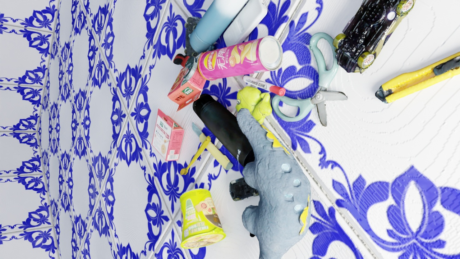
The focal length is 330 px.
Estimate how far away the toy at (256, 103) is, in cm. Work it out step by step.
Edges: (237, 93), (271, 112)
Physical size parallel to the image plane ≈ 8.6 cm
Apparent size = √((271 - 237)² + (112 - 93)²) = 39 px
Depth = focal length · physical size / apparent size = 330 · 8.6 / 39 = 72.8 cm
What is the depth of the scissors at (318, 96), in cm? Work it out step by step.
Edges: (332, 38), (281, 119)
Physical size parallel to the image plane ≈ 17.9 cm
Apparent size = √((332 - 281)² + (119 - 38)²) = 96 px
Depth = focal length · physical size / apparent size = 330 · 17.9 / 96 = 61.5 cm
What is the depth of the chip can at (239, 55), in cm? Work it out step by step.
Edges: (199, 72), (282, 50)
Physical size parallel to the image plane ≈ 19.0 cm
Apparent size = √((282 - 199)² + (72 - 50)²) = 86 px
Depth = focal length · physical size / apparent size = 330 · 19.0 / 86 = 72.9 cm
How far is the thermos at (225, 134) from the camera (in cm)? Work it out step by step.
Edges: (199, 98), (254, 158)
Physical size parallel to the image plane ≈ 19.1 cm
Apparent size = √((254 - 199)² + (158 - 98)²) = 81 px
Depth = focal length · physical size / apparent size = 330 · 19.1 / 81 = 77.8 cm
